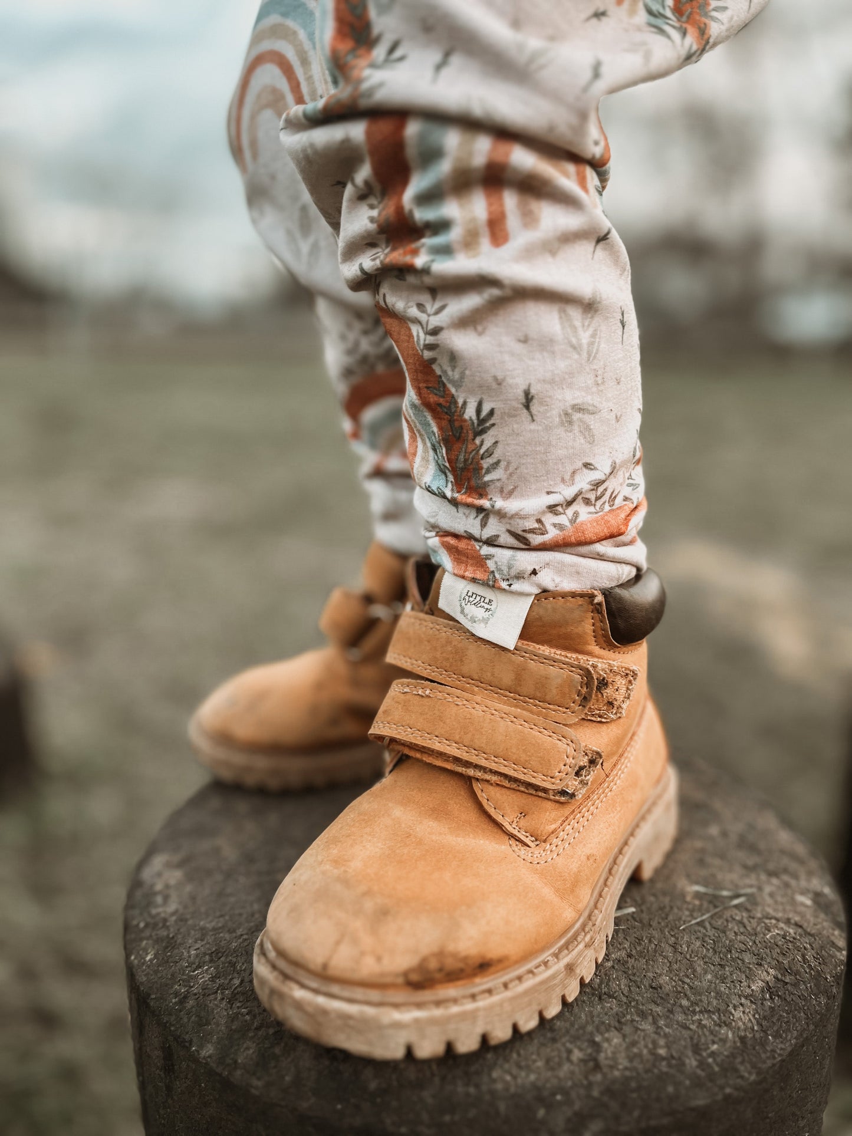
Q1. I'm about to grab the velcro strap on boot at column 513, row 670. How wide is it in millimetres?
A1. 19

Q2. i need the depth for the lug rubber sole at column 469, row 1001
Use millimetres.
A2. 357

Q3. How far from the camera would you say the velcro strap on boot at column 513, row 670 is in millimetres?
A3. 388

